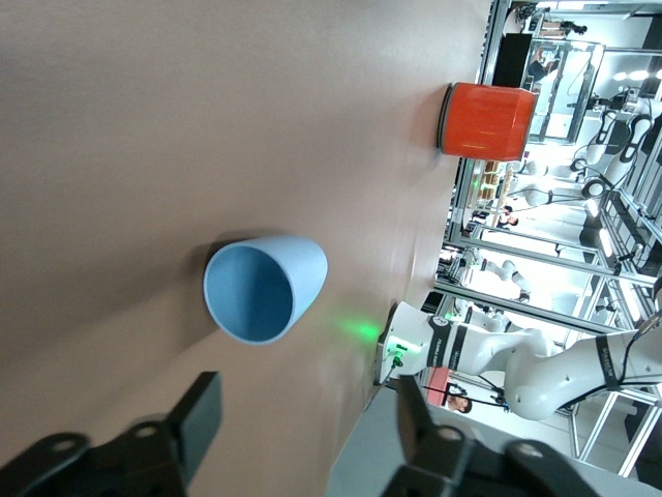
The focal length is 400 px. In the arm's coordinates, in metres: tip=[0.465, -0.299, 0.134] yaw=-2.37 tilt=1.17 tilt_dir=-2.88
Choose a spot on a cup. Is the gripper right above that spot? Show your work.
Cup: pixel (264, 289)
Spot straight below the gripper: (79, 310)
Offset right in the image ≈ 0.145 m
Offset up in the image ≈ -0.080 m, after correcting for the viewing angle (in raw pixels, the point is above the landing spot)
Image right, in the arm's axes = (cos(yaw), sin(yaw)) = (cos(-2.37), sin(-2.37)) = (-0.717, -0.697)
Image up, in the arm's axes = (-sin(yaw), cos(yaw)) = (0.697, -0.717)
Move = offset right · image right + offset up · image up = 0.145 · (-0.717, -0.697) + (-0.080) · (0.697, -0.717) = (-0.160, -0.044) m
New position = tip + move = (0.465, -0.299) + (-0.160, -0.044) = (0.305, -0.343) m
Length of the move = √((-0.160)² + (-0.044)²) = 0.166 m
Lined up (within 0.02 m)? 0.166 ≥ 0.02, so no
